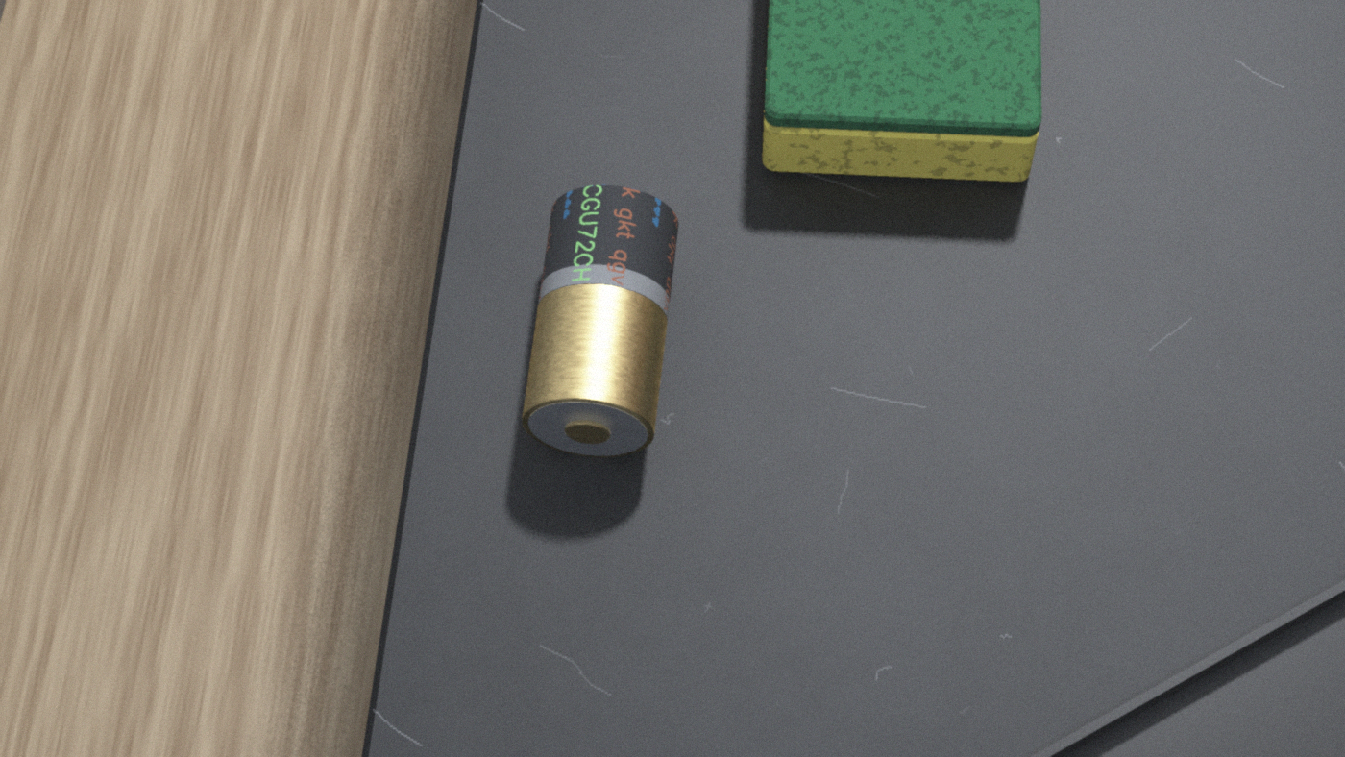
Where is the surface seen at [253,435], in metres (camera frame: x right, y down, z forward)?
(-0.213, 0.029, 1.380)

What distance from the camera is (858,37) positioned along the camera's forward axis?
0.71 m

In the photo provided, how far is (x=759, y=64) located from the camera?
741mm

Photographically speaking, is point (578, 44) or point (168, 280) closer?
point (578, 44)

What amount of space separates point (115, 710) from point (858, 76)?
727 mm

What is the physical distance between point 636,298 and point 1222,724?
176 mm

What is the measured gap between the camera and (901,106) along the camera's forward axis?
2.297ft

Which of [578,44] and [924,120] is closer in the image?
[924,120]

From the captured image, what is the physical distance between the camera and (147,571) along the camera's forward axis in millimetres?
1347

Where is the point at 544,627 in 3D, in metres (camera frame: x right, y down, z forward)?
(-0.031, 0.061, 0.666)

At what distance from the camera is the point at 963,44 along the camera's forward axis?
2.325 ft

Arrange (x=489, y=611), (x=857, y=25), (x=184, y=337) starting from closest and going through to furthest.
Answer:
(x=489, y=611) → (x=857, y=25) → (x=184, y=337)

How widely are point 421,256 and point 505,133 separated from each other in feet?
2.30

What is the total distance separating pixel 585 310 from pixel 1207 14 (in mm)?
204

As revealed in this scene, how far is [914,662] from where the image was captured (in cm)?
66.2

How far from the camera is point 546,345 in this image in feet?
2.20

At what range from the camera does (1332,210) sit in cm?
71.9
